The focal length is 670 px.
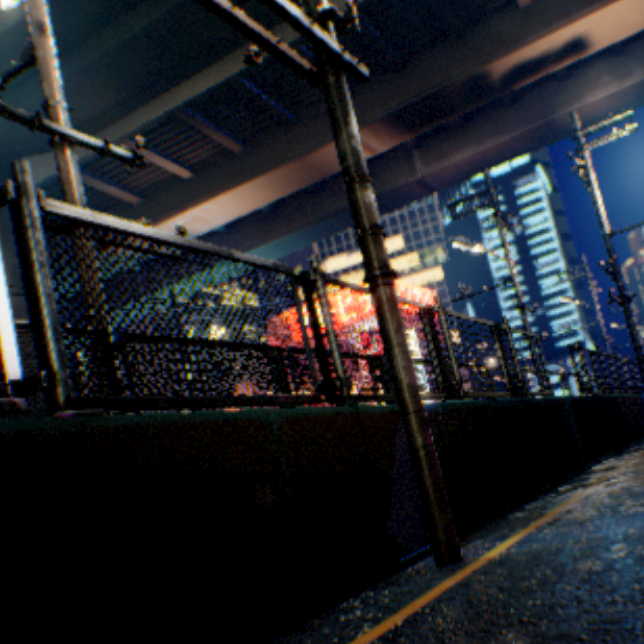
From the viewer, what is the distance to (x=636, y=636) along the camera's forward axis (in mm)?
2034

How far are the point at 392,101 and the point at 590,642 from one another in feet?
75.8

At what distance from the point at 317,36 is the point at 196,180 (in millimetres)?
23478

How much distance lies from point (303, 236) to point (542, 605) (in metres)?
30.4

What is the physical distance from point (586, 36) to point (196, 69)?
38.9ft

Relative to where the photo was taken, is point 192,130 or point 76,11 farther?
point 192,130

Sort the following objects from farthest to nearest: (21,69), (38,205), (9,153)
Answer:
(9,153) > (21,69) > (38,205)

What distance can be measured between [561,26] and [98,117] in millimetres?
14344

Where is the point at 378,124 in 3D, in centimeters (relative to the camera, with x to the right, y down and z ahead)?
(218, -669, 2394)

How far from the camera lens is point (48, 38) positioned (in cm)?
807

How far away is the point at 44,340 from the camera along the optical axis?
137 inches

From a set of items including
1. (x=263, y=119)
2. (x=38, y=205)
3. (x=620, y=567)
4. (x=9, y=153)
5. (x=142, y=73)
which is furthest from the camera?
(x=263, y=119)

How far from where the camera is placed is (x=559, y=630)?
7.72 feet

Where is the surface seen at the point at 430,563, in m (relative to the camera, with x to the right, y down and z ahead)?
(0.85, 1.89, 4.93)

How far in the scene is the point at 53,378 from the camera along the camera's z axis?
11.2 feet

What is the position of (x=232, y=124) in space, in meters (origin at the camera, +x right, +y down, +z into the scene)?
(-2.89, -6.89, 25.83)

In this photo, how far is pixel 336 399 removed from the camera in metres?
5.66

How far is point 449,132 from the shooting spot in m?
28.2

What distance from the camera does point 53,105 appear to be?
7845 mm

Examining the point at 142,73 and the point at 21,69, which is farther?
the point at 142,73

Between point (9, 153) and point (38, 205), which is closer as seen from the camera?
point (38, 205)

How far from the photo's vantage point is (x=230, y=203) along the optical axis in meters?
28.0

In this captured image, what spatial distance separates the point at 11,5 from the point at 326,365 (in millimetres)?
7214
